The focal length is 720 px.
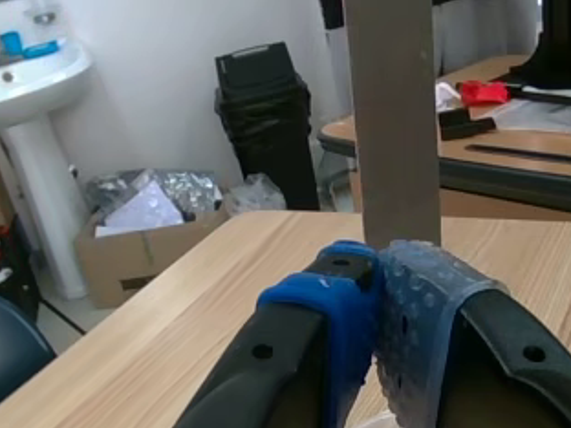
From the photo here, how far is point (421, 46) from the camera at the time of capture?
0.199 meters

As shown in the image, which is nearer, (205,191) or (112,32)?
(205,191)

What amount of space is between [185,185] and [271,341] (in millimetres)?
2302

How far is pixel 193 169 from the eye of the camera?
2.753m

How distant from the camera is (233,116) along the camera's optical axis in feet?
8.229

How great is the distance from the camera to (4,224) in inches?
93.84

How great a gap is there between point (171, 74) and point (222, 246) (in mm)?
1995

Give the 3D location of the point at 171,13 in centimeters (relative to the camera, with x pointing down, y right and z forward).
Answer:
(-69.7, -39.9, 261.0)

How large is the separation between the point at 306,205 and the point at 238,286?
6.466ft

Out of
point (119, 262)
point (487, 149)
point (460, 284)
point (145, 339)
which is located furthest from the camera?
point (119, 262)

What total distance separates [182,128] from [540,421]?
2.695 m

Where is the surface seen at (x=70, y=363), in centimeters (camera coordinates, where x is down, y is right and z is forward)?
(12.7, -18.2, 60.6)

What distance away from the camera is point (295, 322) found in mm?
99

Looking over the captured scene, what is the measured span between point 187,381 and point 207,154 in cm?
226.3

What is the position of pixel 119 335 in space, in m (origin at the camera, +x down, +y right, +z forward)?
(0.108, -0.146, 0.633)

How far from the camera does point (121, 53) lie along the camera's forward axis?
2594 millimetres

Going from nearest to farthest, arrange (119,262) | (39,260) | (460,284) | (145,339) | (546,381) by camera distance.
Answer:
(546,381), (460,284), (145,339), (119,262), (39,260)

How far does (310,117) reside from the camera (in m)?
2.811

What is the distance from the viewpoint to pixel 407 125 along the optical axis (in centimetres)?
20.3

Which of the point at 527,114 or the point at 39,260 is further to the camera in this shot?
the point at 39,260

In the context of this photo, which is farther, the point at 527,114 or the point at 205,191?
the point at 205,191

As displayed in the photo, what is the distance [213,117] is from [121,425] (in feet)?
7.531

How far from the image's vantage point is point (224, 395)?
0.082m
